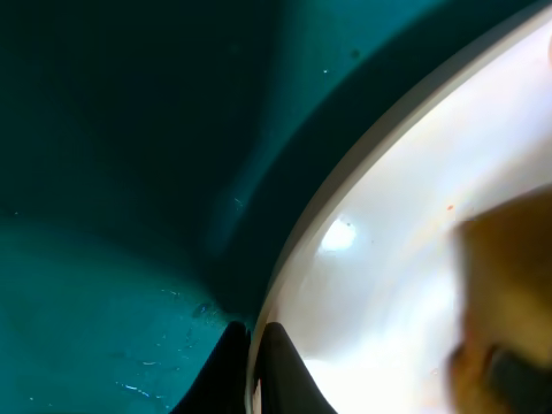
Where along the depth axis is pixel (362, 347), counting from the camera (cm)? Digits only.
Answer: 11.4
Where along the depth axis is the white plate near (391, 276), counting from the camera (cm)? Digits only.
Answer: 10.2
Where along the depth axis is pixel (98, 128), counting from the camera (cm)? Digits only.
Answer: 6.9
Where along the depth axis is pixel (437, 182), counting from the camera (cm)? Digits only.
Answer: 8.9
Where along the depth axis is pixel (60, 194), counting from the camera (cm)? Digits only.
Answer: 7.5
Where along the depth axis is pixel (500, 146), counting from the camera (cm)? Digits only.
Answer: 8.7
